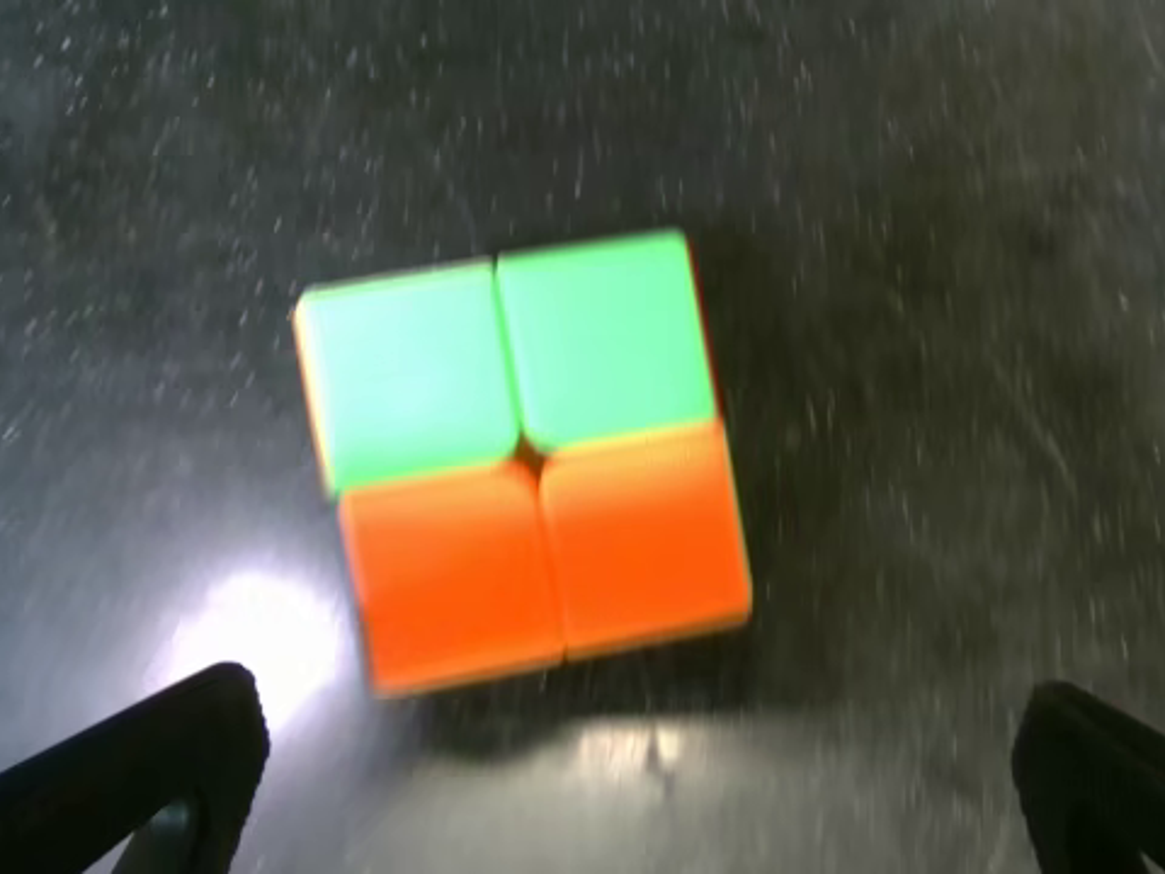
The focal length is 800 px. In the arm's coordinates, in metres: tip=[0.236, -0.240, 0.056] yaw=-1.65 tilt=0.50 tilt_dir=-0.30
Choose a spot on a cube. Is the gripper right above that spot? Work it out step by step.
Cube: pixel (527, 462)
Where the gripper would land: (614, 604)
Offset right in the picture ~ -0.015 m
Offset up in the picture ~ 0.028 m
Picture right, in the arm's axes = (cos(yaw), sin(yaw)) = (cos(-1.65), sin(-1.65)) = (-0.079, -0.997)
Picture up, in the arm's axes = (-sin(yaw), cos(yaw)) = (0.997, -0.079)
Move = offset right * picture right + offset up * picture up = -0.015 * (-0.079, -0.997) + 0.028 * (0.997, -0.079) = (0.029, 0.013) m
Goal = tip + move = (0.236, -0.240) + (0.029, 0.013) = (0.265, -0.227) m
Distance to move = sqrt(0.029**2 + 0.013**2) = 0.032 m
Lined up (within 0.02 m)? 0.032 >= 0.02, so no
